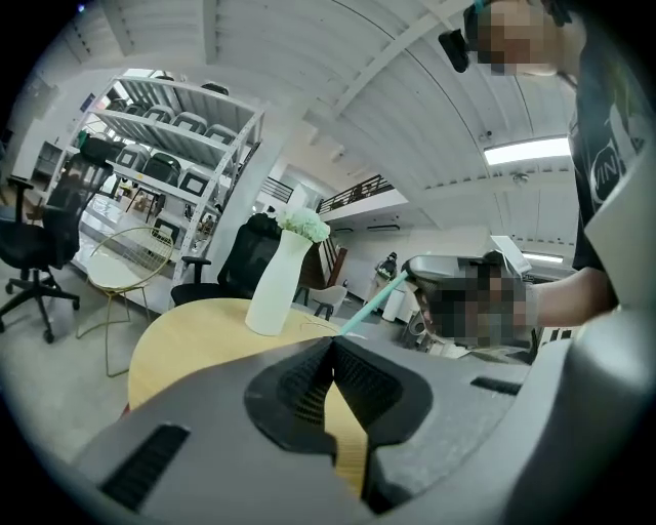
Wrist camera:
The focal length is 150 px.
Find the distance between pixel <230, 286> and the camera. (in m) Roughly 1.138 metres.
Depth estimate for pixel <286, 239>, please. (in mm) About 337 millimetres from the camera.
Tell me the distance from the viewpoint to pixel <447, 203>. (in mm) Estimated at 2458 millimetres.
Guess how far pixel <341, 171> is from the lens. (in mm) I'd estimate 7501 millimetres.
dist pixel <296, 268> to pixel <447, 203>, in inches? I'd say 131.4 inches.
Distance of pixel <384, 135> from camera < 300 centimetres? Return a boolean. true
